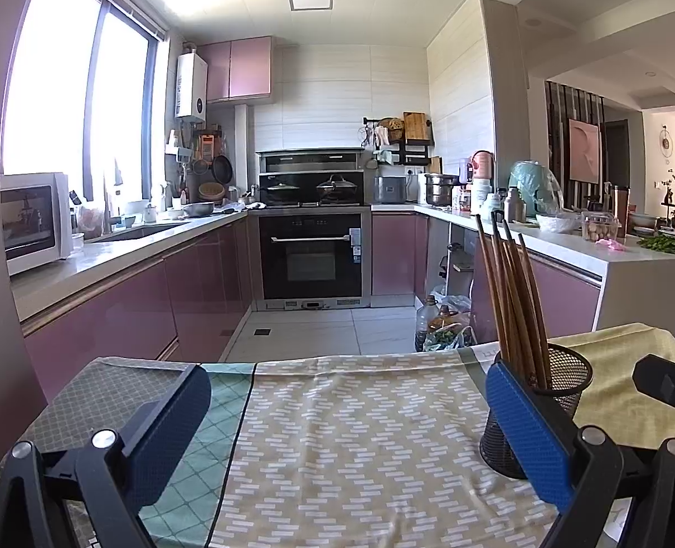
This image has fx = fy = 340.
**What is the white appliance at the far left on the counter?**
It is a microwave oven.

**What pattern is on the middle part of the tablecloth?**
Small white dashes on beige

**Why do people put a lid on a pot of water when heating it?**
A lid traps heat and steam, so the water boils sooner.

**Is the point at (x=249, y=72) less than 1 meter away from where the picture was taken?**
No.

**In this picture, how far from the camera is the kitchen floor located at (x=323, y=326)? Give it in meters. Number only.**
2.34

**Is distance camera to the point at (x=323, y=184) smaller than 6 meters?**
Yes.

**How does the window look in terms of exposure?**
The window is overexposed and looks almost pure white.

